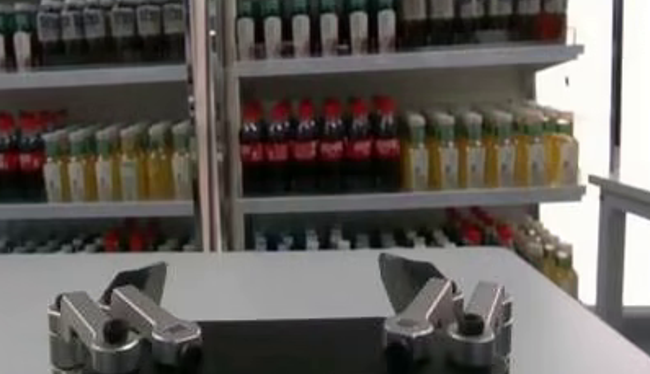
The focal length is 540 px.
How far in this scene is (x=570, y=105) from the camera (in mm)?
1733

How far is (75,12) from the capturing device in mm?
1359

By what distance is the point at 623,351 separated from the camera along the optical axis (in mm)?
445

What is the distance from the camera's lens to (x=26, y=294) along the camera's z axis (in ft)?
1.843

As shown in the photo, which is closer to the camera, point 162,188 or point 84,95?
point 162,188

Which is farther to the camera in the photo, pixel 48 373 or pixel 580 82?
pixel 580 82

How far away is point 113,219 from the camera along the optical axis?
1.600 meters

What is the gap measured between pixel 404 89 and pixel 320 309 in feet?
4.234

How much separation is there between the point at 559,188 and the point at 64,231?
1427mm

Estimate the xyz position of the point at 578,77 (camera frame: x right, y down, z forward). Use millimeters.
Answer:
(821, -360, 1847)

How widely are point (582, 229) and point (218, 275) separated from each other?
1.578 metres

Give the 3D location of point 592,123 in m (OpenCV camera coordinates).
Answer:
(0.867, -0.212, 1.869)

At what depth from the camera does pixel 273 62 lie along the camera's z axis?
138.5cm

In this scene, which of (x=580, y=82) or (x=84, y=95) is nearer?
(x=84, y=95)

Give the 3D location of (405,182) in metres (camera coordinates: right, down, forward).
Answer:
(0.205, -0.015, 1.445)

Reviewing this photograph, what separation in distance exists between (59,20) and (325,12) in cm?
71.7

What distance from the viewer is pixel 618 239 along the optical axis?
1.266m

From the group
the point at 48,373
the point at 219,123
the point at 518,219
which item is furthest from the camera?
the point at 518,219

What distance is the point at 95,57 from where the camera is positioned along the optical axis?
1405mm

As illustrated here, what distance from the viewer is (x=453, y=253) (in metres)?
0.697

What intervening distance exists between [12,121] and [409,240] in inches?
46.98

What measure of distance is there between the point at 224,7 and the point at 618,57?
3.117 ft

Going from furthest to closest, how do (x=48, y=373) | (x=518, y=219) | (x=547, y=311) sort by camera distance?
(x=518, y=219) → (x=547, y=311) → (x=48, y=373)
